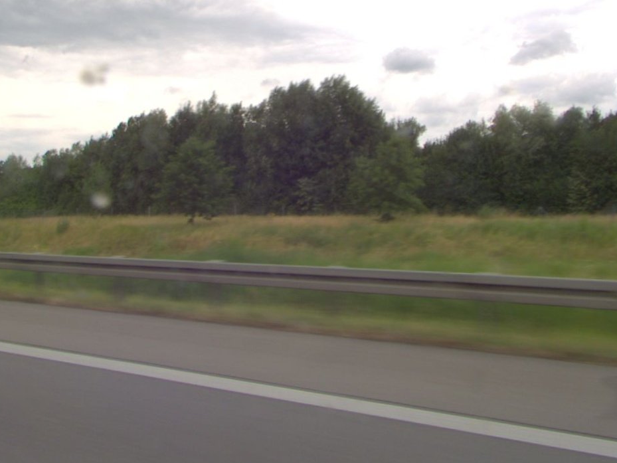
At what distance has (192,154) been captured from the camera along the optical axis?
155 ft

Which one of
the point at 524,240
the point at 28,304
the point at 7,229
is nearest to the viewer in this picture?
the point at 28,304

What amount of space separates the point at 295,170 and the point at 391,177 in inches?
1026

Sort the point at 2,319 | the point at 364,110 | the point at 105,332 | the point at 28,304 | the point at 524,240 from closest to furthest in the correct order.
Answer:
the point at 105,332, the point at 2,319, the point at 28,304, the point at 524,240, the point at 364,110

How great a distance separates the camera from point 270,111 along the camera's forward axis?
72.5 meters

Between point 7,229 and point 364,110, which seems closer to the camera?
point 7,229

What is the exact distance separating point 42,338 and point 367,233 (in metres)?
34.1

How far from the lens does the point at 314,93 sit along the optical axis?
75.7 meters

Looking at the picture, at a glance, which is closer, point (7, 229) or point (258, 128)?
point (7, 229)

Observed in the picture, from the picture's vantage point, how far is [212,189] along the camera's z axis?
48261 mm

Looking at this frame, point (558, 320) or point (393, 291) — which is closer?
point (393, 291)

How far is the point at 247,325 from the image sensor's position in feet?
28.4

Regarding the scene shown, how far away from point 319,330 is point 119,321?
111 inches

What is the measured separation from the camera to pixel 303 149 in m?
71.5

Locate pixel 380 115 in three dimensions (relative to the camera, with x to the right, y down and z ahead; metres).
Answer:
(8.32, -13.09, 76.69)

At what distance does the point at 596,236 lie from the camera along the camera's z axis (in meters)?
40.6

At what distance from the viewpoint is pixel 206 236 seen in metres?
41.4

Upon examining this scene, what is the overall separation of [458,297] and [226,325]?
3.01m

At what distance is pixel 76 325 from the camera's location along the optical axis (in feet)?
27.7

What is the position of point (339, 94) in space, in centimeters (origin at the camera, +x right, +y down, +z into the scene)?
(333, -1446, 7165)

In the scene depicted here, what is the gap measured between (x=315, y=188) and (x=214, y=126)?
1576 cm

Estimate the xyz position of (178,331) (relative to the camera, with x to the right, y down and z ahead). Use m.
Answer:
(-1.65, 1.21, 8.19)

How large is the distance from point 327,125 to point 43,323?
208 feet
